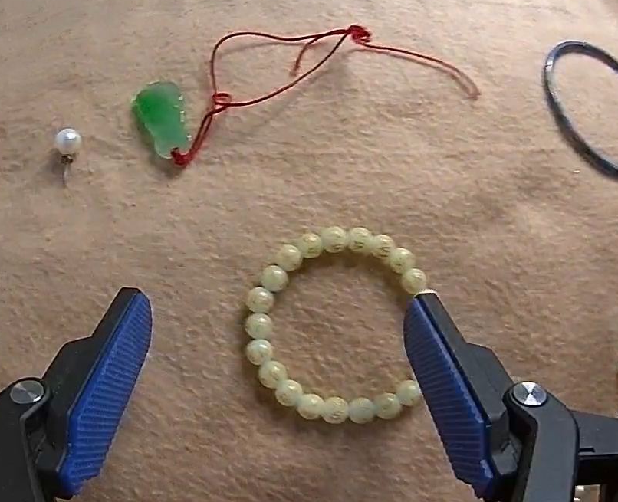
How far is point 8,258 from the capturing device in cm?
13.2

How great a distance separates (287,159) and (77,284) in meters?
0.08

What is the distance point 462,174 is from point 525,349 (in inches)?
2.53

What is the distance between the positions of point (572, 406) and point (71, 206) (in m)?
0.18

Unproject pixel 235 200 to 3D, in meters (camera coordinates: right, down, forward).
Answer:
(-0.023, -0.016, 0.147)

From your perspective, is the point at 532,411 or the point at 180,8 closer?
the point at 532,411

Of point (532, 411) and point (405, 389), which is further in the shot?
point (405, 389)

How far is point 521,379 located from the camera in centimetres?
14.0

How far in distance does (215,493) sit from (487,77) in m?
0.18

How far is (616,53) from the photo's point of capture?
0.19 metres

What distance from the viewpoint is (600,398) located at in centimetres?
14.1

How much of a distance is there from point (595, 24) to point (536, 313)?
0.16 m

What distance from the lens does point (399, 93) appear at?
166 millimetres

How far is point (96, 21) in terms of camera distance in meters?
0.16

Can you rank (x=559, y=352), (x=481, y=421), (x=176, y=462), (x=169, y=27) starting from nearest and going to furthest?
(x=481, y=421), (x=176, y=462), (x=559, y=352), (x=169, y=27)

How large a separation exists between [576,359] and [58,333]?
16.9 centimetres

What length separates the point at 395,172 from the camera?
0.511ft

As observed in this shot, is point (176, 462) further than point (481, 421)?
Yes

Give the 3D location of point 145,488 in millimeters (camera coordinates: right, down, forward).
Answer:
(-45, 71, 119)

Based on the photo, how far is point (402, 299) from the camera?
0.473 feet

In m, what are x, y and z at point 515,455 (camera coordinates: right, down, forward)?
(0.036, 0.037, 0.071)

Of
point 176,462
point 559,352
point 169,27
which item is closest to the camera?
point 176,462

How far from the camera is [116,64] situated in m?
0.16
